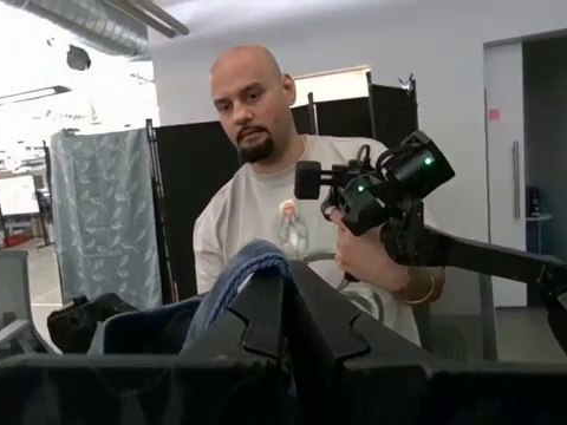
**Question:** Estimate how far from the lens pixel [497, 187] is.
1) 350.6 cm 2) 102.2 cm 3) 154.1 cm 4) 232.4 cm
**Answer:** 1

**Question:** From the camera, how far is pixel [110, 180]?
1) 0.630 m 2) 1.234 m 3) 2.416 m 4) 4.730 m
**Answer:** 3

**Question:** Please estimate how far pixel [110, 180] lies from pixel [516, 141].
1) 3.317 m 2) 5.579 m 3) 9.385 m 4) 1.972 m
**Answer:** 1

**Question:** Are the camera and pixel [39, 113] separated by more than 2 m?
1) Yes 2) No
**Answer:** 1

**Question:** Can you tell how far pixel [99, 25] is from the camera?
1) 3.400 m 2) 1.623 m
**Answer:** 1

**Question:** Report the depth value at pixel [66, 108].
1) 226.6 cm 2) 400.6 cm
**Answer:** 2

